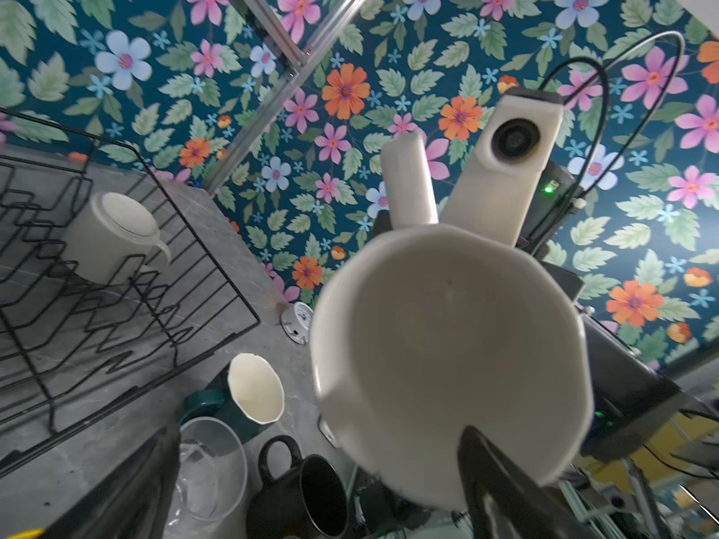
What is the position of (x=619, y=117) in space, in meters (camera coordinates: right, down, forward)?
(0.498, -0.276, 0.665)

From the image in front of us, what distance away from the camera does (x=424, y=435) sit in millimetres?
124

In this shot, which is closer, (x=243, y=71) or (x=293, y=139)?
(x=243, y=71)

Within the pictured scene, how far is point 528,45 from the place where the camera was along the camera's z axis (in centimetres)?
67.8

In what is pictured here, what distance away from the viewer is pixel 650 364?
2.295 feet

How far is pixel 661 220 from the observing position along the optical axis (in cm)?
67.0

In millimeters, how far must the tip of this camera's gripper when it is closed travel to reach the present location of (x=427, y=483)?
43

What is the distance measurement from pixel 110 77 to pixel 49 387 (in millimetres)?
464

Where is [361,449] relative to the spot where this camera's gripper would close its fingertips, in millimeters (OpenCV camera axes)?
(13, 10, 18)

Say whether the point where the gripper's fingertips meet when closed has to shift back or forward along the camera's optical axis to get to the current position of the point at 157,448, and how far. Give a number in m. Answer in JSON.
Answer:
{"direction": "back", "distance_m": 0.017}

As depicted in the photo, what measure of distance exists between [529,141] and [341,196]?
635 mm

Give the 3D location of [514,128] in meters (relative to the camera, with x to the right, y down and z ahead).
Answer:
(0.083, -0.072, 0.178)

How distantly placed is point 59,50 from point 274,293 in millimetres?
546

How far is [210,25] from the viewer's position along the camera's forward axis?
0.520m

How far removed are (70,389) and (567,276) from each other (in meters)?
0.436

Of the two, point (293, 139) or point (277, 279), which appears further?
point (277, 279)

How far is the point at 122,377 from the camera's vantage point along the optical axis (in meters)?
0.322

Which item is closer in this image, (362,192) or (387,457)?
(387,457)

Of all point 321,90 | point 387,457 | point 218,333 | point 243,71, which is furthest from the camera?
point 321,90

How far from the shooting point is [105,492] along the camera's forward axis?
61 mm

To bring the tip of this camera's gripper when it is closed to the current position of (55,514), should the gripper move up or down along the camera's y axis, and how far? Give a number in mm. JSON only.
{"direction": "down", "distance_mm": 139}

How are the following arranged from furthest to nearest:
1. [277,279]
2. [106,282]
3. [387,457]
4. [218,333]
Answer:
1. [277,279]
2. [218,333]
3. [106,282]
4. [387,457]

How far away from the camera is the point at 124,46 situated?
0.438m

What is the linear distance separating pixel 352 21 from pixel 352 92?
0.150 metres

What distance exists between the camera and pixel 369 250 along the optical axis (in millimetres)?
103

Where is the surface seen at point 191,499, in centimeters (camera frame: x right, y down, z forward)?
(-18.2, 23.3, 30.1)

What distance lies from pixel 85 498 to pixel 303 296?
0.785m
